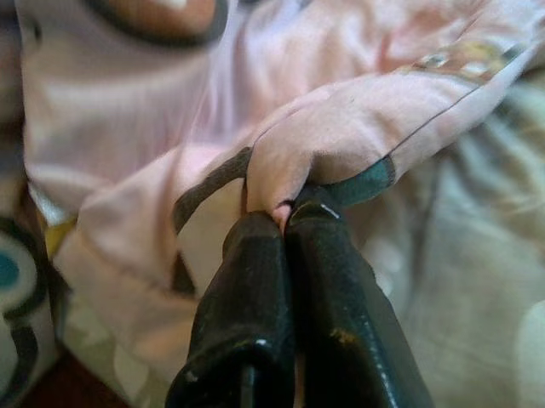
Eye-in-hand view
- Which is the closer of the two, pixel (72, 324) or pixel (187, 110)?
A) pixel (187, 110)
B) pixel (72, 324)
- A) pixel (187, 110)
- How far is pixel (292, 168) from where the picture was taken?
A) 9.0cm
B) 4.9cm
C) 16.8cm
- A) 9.0cm
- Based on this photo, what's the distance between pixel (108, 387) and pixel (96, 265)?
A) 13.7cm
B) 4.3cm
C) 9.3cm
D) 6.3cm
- C) 9.3cm
